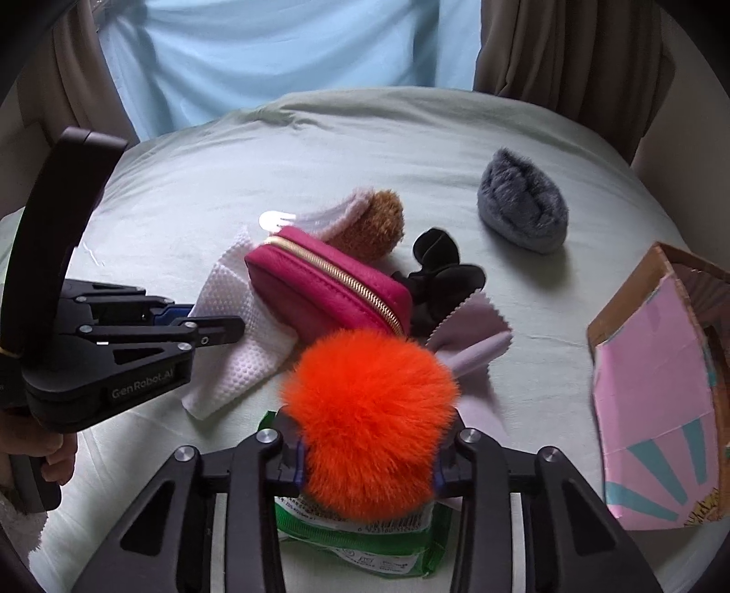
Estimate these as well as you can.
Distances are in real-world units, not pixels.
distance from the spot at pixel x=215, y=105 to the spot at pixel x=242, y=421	92.0 centimeters
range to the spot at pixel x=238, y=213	25.2 centimeters
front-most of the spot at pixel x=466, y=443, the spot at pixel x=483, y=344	the spot at pixel x=466, y=443
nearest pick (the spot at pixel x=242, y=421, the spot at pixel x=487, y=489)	the spot at pixel x=487, y=489
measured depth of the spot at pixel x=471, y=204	24.6 centimeters
